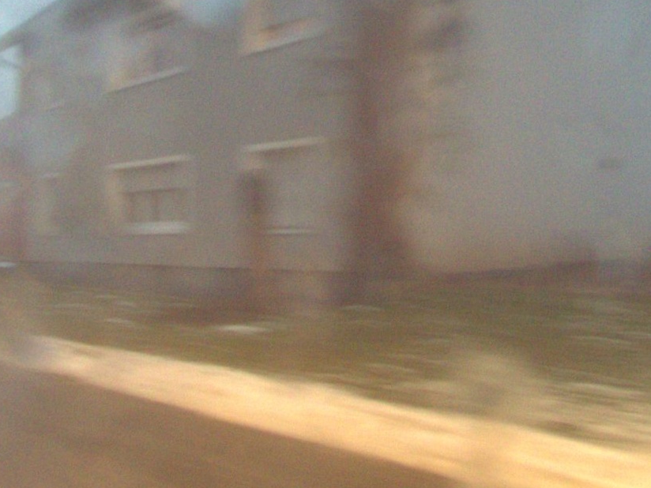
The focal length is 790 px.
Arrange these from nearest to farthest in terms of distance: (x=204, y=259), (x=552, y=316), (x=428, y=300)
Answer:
(x=552, y=316) < (x=428, y=300) < (x=204, y=259)

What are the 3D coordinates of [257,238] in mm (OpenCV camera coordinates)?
(-1045, -79, 12182)

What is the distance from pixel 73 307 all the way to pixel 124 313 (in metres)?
1.58

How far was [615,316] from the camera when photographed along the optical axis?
24.1ft

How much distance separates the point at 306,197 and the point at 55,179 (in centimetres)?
854

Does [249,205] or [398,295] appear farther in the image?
[249,205]

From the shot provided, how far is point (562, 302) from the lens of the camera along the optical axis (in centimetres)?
793

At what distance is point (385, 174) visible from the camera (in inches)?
402

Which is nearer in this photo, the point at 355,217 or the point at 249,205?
the point at 355,217

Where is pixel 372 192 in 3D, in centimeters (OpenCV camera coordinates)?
(62, -66, 1034)

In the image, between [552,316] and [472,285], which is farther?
[472,285]

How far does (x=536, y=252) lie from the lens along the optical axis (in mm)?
12251

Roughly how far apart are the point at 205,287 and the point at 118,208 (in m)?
3.50

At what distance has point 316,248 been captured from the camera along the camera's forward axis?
11.2 meters

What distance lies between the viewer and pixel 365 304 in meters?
9.42

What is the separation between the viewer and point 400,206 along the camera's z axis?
10.4 metres

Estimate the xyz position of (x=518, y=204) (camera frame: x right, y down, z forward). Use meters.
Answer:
(3.11, -0.63, 12.51)

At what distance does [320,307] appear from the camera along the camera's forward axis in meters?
9.39

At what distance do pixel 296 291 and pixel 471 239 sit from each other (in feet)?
8.87

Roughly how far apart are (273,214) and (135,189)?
606 centimetres

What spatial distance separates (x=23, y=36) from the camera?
1749cm

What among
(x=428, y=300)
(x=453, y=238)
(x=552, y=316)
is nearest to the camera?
(x=552, y=316)

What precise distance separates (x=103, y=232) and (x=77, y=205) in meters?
1.36
